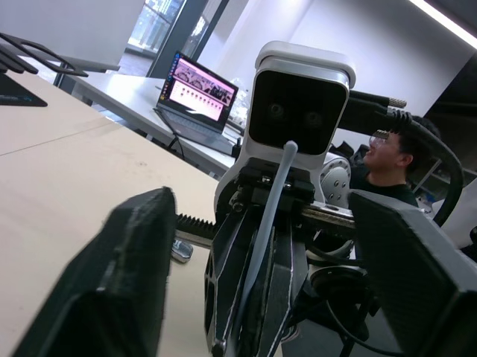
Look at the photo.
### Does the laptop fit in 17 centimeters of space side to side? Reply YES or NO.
NO

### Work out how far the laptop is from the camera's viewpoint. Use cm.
121 centimeters

